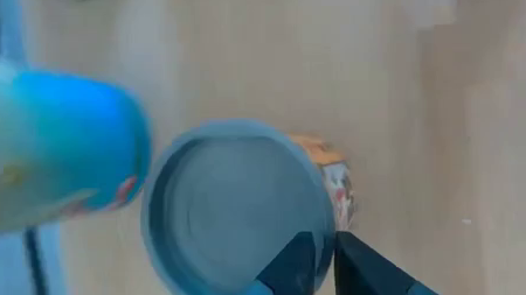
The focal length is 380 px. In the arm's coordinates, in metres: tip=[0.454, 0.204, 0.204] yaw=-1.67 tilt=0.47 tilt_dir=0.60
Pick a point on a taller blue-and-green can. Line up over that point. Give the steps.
Taller blue-and-green can: pixel (14, 161)
Going straight down, the gripper lands at: (380, 206)
Offset right in the picture ≈ -0.098 m
Offset up in the picture ≈ 0.026 m
Picture right, in the arm's axes = (cos(yaw), sin(yaw)) = (cos(-1.67), sin(-1.67)) = (-0.099, -0.995)
Picture up, in the arm's axes = (-sin(yaw), cos(yaw)) = (0.995, -0.099)
Move = offset right × picture right + offset up × picture up = -0.098 × (-0.099, -0.995) + 0.026 × (0.995, -0.099) = (0.036, 0.095) m
Goal = tip + move = (0.454, 0.204) + (0.036, 0.095) = (0.490, 0.299) m
Length of the move = √(0.036² + 0.095²) = 0.102 m
Lined up before moving (within 0.02 m)? 0.102 ≥ 0.02, so no
